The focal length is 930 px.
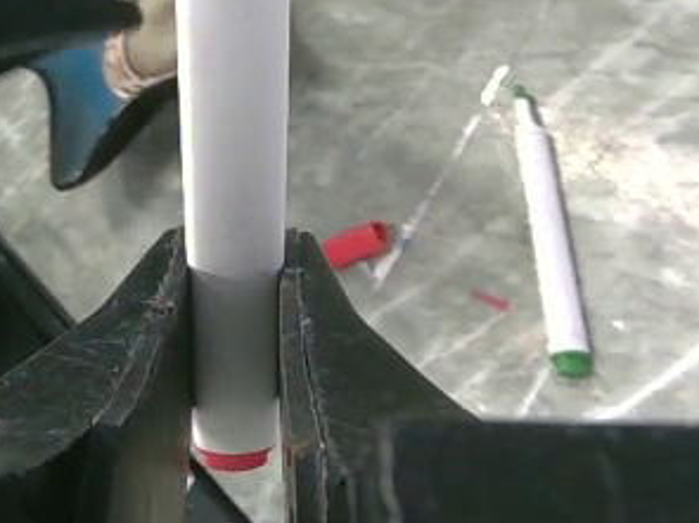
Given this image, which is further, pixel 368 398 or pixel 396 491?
pixel 368 398

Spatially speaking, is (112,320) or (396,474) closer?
(396,474)

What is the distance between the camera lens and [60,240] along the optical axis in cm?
51.7

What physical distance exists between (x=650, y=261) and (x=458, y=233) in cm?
7.5

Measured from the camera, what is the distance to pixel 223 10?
10.0 cm

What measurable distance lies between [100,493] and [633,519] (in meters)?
0.04

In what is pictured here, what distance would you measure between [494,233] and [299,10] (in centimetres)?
16.4

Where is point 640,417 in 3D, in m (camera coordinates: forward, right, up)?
(0.316, 0.093, -0.049)

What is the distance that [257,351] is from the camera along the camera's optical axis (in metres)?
0.13

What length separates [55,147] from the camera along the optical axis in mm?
475

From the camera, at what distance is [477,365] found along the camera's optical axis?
353mm

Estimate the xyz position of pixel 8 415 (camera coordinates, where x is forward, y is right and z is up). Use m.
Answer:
(0.077, -0.028, -0.013)

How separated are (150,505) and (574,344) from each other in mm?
257

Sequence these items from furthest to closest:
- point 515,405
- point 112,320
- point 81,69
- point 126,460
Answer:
point 81,69 → point 515,405 → point 112,320 → point 126,460

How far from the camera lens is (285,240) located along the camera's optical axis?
13.7 centimetres

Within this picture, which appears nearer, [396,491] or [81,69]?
[396,491]

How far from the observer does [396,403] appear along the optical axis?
8.4 cm

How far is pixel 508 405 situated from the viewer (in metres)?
0.34

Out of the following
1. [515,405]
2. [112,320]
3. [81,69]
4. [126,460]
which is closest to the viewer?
[126,460]

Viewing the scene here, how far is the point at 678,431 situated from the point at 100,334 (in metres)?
0.07

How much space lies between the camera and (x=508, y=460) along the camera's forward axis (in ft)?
0.12

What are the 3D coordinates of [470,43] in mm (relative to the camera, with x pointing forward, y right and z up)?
(389, 51, 92)

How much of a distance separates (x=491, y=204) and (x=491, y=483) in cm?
33.5
